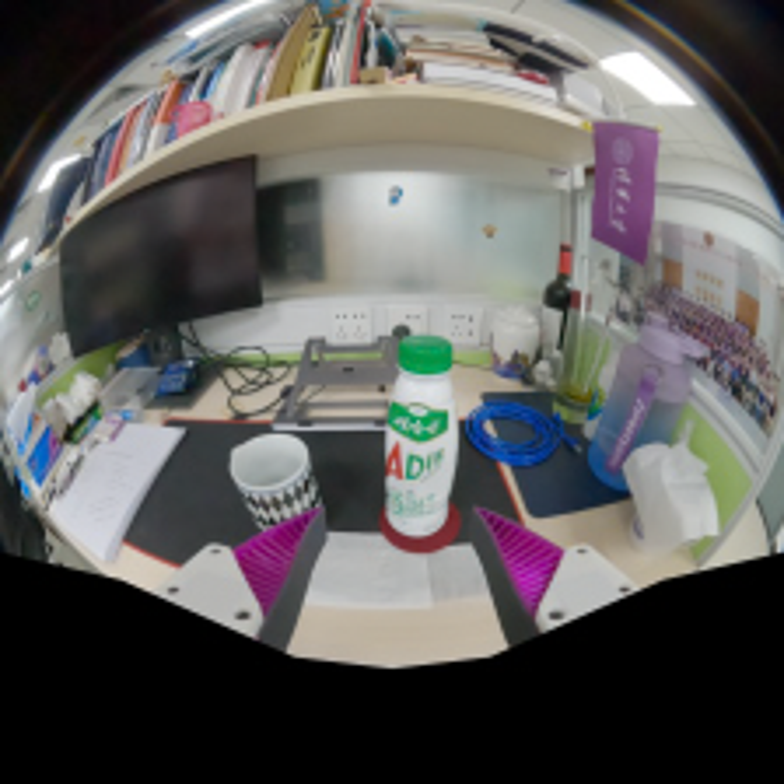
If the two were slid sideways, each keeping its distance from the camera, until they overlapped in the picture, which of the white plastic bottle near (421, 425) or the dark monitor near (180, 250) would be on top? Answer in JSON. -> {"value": "the white plastic bottle"}
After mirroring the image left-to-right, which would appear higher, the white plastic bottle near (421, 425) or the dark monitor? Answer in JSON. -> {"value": "the dark monitor"}
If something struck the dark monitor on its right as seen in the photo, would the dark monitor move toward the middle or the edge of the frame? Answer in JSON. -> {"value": "the edge"}
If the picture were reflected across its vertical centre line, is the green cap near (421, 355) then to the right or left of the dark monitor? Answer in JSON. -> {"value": "left"}
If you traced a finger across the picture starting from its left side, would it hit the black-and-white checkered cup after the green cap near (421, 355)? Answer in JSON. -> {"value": "no"}
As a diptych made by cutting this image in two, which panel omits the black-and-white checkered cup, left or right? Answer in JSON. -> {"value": "right"}
